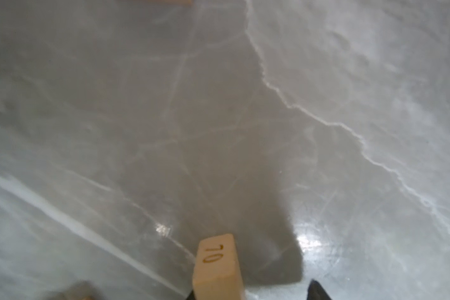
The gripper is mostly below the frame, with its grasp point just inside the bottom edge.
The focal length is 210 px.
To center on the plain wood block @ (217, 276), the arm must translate left.
